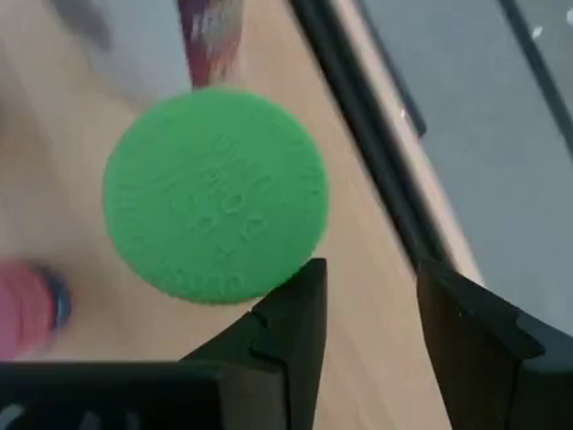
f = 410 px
Set the gripper width for the green-capped bottle at (216,197): how wide is it? A rough figure will do.
4 cm
